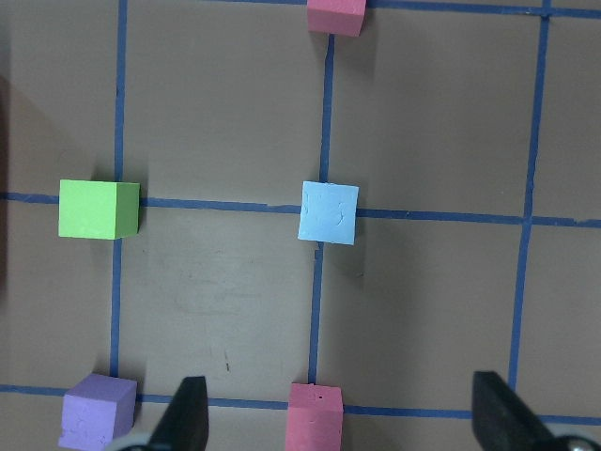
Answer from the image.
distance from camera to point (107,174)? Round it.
The depth is 0.51 m.

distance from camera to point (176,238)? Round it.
The depth is 0.52 m.

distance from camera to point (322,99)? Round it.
The depth is 0.50 m.

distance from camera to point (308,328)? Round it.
The depth is 0.52 m.

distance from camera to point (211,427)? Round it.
The depth is 0.53 m.

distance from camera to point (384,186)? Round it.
The depth is 0.51 m.

